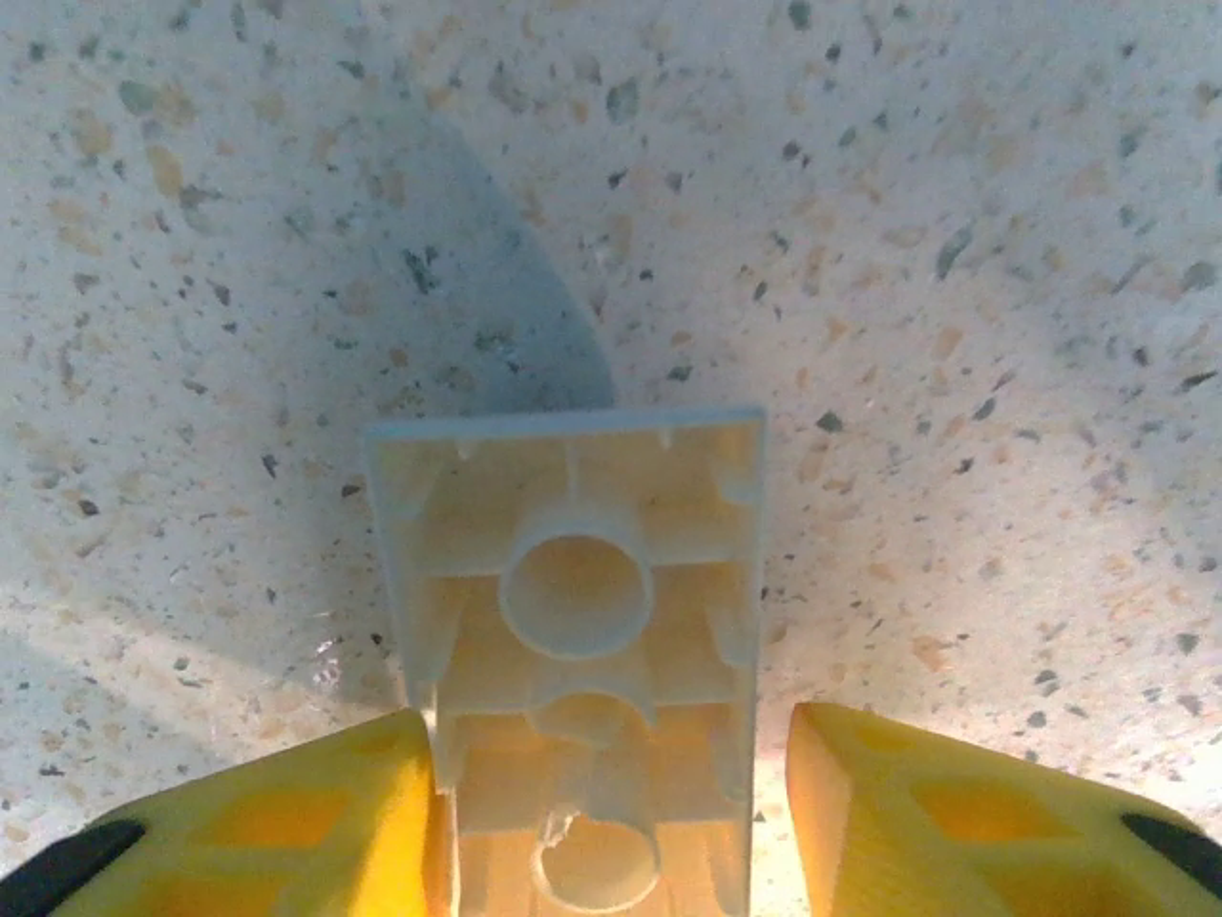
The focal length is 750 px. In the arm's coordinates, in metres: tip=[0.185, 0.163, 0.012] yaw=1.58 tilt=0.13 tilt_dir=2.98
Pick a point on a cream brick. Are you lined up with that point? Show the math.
Cream brick: pixel (573, 572)
Where the gripper would land: (624, 743)
Offset right in the picture ≈ -0.006 m
Offset up in the picture ≈ 0.028 m
Picture right, in the arm's axes = (cos(yaw), sin(yaw)) = (cos(1.58), sin(1.58)) = (-0.009, 1.000)
Picture up, in the arm's axes = (-sin(yaw), cos(yaw)) = (-1.000, -0.009)
Move = offset right * picture right + offset up * picture up = -0.006 * (-0.009, 1.000) + 0.028 * (-1.000, -0.009) = (-0.028, -0.006) m
Target = tip + move = (0.185, 0.163) + (-0.028, -0.006) = (0.157, 0.157) m
Distance to move = sqrt((-0.028)^2 + (-0.006)^2) = 0.029 m
Lined up (within 0.02 m)? 0.029 >= 0.02, so no
